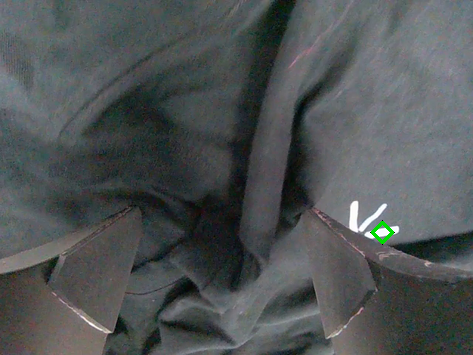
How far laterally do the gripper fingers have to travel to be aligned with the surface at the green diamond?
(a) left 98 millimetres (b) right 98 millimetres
(b) right 98 millimetres
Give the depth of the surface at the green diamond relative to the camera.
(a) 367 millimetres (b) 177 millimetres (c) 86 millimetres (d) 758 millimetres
(b) 177 millimetres
